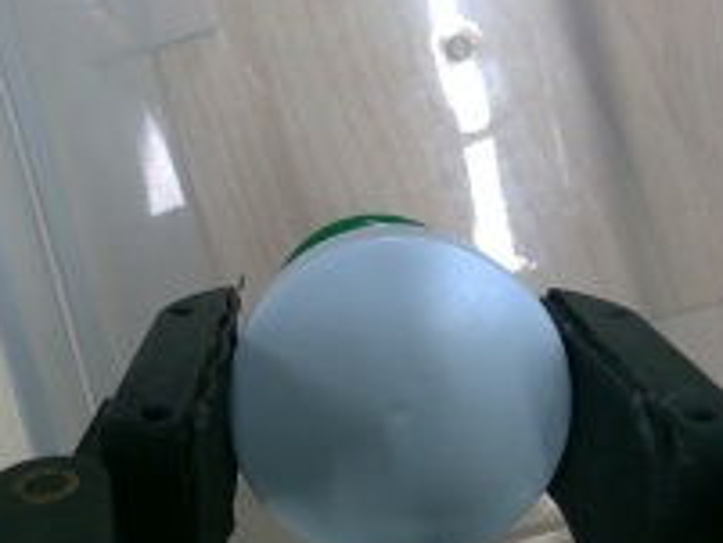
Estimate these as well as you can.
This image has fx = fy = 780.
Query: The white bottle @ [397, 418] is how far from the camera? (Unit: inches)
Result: Somewhere near 3.3in.
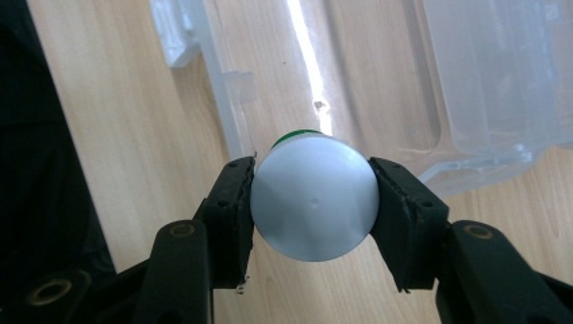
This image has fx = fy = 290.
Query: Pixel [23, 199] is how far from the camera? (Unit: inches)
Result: Somewhere near 11.7in.
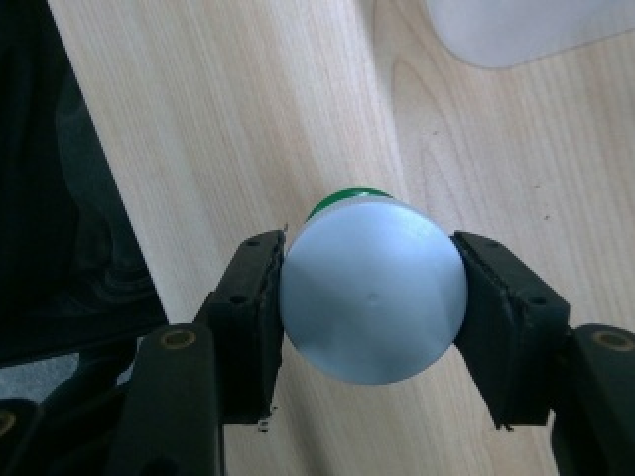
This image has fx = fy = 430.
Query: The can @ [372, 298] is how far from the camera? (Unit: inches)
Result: Somewhere near 3.3in.
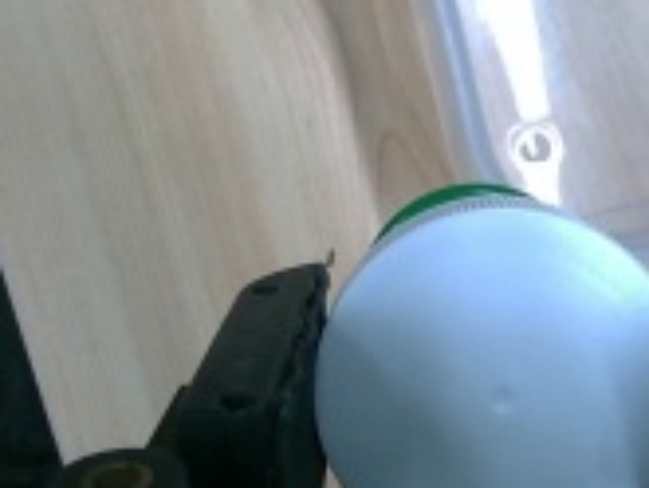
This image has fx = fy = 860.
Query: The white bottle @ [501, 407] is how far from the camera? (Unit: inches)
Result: Somewhere near 3.3in.
